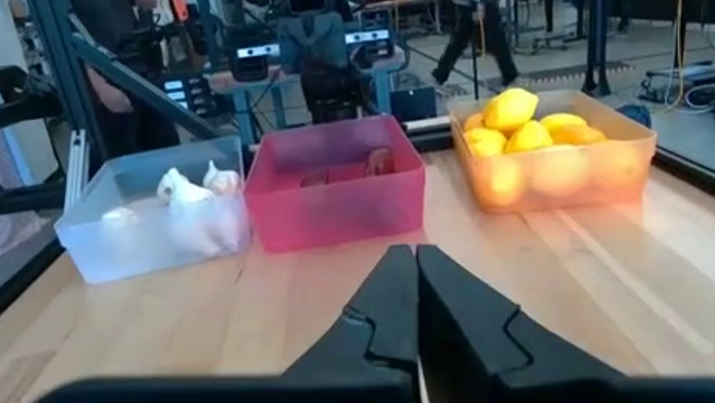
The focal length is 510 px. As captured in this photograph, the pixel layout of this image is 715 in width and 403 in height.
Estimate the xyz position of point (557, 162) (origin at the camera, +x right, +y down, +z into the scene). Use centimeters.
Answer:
(20.1, -3.9, 50.8)

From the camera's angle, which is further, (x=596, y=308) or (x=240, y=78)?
(x=240, y=78)

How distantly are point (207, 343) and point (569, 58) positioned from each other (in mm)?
5120

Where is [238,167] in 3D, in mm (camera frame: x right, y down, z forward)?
(-173, -50, 739)

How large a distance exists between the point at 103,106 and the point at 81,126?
44mm

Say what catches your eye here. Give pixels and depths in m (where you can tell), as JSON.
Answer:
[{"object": "clear basket", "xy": [98, 257]}, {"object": "table", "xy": [316, 315], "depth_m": 0.412}]

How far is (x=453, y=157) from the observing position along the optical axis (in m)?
0.722

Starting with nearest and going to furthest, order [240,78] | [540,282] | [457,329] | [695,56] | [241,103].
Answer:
[457,329], [540,282], [240,78], [241,103], [695,56]

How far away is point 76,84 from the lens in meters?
0.689

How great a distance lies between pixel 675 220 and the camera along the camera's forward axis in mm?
472

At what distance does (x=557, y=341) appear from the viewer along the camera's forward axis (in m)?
0.066

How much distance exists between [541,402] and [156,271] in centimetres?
52.5

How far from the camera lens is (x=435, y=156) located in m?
0.739

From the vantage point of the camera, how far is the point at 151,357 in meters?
0.390

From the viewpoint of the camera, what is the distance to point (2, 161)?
9.563 feet

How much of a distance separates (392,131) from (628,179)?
0.298m

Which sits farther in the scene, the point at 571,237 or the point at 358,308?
the point at 571,237

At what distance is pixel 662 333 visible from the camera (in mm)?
339
